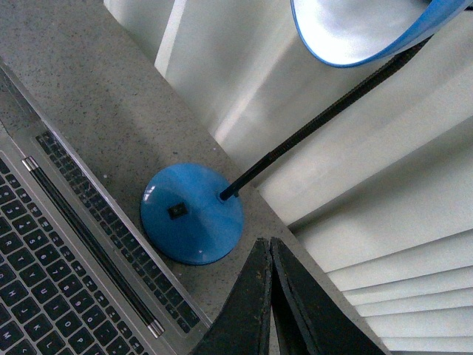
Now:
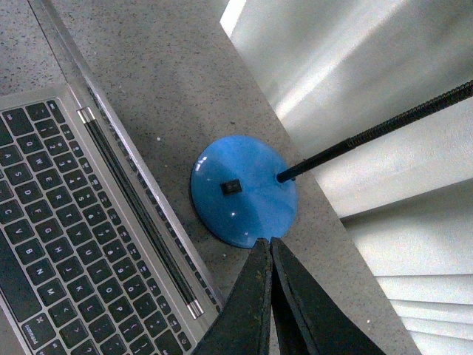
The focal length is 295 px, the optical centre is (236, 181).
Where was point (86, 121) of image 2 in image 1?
[31, 169]
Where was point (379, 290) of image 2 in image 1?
[331, 284]
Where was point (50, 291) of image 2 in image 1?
[6, 335]
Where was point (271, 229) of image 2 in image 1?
[223, 244]
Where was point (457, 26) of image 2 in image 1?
hidden
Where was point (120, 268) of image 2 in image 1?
[78, 301]
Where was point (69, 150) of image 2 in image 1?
[16, 198]
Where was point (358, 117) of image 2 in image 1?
[284, 134]
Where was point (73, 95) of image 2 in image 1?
[16, 146]
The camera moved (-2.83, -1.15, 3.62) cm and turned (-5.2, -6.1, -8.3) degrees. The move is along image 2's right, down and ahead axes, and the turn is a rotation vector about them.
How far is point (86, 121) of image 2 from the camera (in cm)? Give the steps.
Same point in image 1: (31, 169)
Lens distortion: small
Corrected for the turn = (31, 169) rotated by (5.2, 6.1, 8.3) degrees = (78, 118)
Parallax in x = 78 - 86 = -8 px, too small to triangulate
Estimated depth ≈ 29.6 cm
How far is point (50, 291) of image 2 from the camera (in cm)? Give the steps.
Same point in image 1: (6, 335)
Lens distortion: small
Corrected for the turn = (6, 335) rotated by (5.2, 6.1, 8.3) degrees = (44, 264)
Parallax in y = 264 - 291 = -27 px
Pixels from centre = 264 - 181 = 83 px
Depth = (focal length * move down - pixels from centre * move ahead) / parallax = (295 * (-1.15) - 83 * 3.62) / (-27) = (-339.25 - 300.46) / (-27) = -639.71 / (-27) = 23.7 cm
